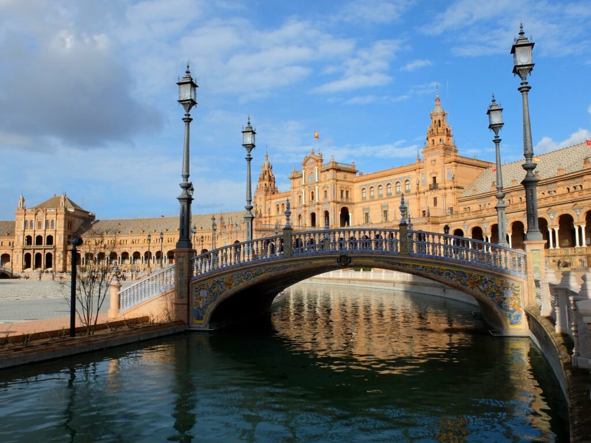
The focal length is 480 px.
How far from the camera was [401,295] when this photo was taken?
117 feet

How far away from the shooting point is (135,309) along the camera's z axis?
18.2 m

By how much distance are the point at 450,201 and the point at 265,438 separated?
195 ft

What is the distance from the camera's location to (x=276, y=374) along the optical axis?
38.8ft

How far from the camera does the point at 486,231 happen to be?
168ft

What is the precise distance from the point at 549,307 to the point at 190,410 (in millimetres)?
9115

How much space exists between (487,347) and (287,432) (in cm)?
870

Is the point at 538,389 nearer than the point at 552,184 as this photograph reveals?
Yes

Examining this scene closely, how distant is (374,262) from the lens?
1598 centimetres

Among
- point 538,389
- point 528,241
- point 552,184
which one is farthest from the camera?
point 552,184

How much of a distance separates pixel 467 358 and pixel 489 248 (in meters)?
4.17

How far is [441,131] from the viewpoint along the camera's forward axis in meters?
65.8

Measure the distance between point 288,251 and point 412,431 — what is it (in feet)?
30.4

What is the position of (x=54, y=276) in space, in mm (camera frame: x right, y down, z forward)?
(-31298, 7159, 62938)

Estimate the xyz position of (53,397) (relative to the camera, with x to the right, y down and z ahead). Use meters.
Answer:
(-4.82, 3.50, 9.66)

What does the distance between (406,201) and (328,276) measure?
22.8m

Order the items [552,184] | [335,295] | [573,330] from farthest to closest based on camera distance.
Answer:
[552,184] > [335,295] > [573,330]

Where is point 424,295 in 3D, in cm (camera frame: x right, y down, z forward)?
(932, 532, 3500)

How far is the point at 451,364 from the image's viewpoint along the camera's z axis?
12617 mm

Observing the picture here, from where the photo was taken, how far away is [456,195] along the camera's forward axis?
62.9m

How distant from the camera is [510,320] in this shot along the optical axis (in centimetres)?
1515

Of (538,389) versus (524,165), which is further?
(524,165)

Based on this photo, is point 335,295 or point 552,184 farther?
point 552,184
